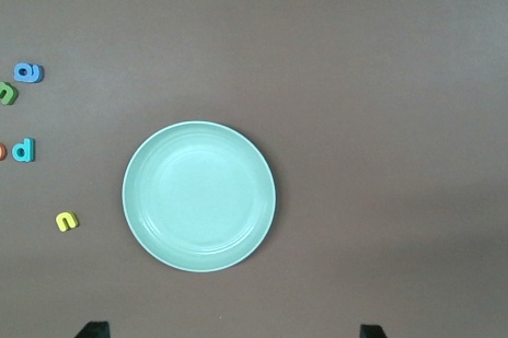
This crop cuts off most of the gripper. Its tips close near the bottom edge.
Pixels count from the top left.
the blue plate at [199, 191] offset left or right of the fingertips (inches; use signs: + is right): -2.9
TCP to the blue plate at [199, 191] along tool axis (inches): 16.0
